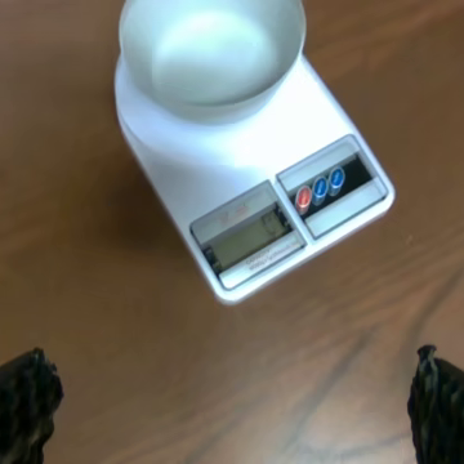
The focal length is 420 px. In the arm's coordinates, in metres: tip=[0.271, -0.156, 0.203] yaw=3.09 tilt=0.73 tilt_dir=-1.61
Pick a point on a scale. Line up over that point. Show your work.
Scale: at (270, 181)
Where the gripper would land: (237, 361)
Offset right in the picture ~ 0.022 m
Offset up in the picture ~ 0.126 m
Picture right, in the arm's axes = (cos(yaw), sin(yaw)) = (cos(3.09), sin(3.09)) = (-0.999, 0.052)
Picture up, in the arm's axes = (-sin(yaw), cos(yaw)) = (-0.052, -0.999)
Move = offset right * picture right + offset up * picture up = 0.022 * (-0.999, 0.052) + 0.126 * (-0.052, -0.999) = (-0.029, -0.125) m
Target = tip + move = (0.271, -0.156) + (-0.029, -0.125) = (0.242, -0.281) m
Distance to move = sqrt((-0.029)**2 + (-0.125)**2) = 0.128 m
Already lined up (within 0.02 m)? 0.128 >= 0.02, so no
